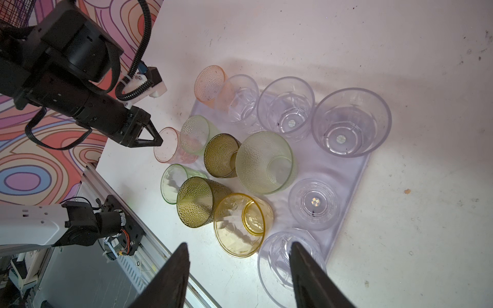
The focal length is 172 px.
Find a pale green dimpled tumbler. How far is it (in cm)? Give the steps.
Location: (194, 132)
Edge pixels: (184, 150), (207, 120)
Apparent size = sqrt((207 - 184)^2 + (150 - 120)^2) = 38 px
Physical size: about 7.4 cm
Depth = focal length * physical size / apparent size = 172 * 7.4 / 38 = 33.5 cm
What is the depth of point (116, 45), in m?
0.229
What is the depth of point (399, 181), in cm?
24.8
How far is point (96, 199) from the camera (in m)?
0.565
